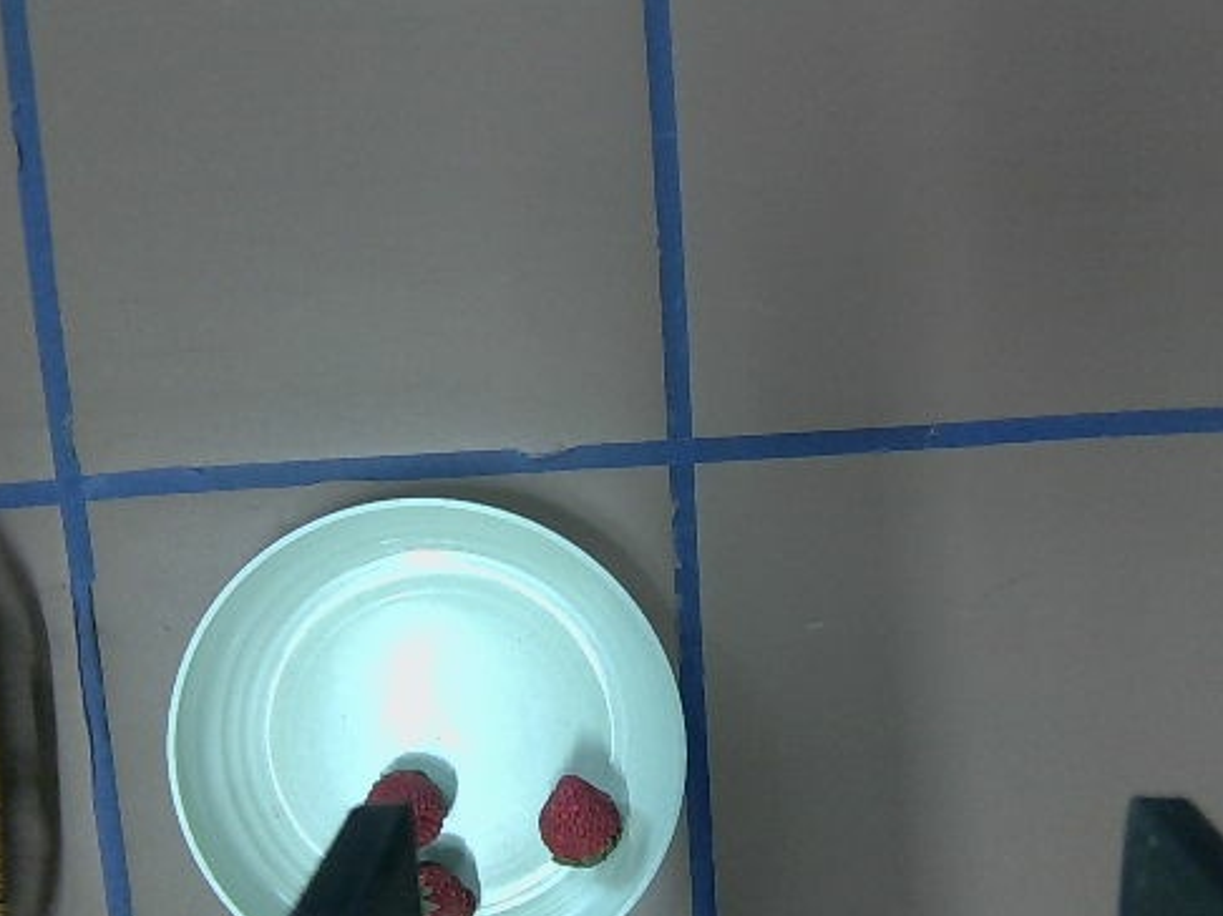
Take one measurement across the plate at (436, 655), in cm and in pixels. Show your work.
Real size ≈ 19.8 cm
Edge pixels: (186, 645), (672, 840)
Size in the image = √((672 − 186)² + (840 − 645)²) = 524 px
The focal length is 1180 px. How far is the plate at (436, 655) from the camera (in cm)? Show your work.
Depth = focal length × real size / size in the image = 1180 × 19.8 / 524 = 44.6 cm
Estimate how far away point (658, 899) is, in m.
0.49
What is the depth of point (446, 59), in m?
0.44
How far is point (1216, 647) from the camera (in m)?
0.48
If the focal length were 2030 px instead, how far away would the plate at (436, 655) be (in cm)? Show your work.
Depth = focal length × real size / size in the image = 2030 × 19.8 / 524 = 76.7 cm
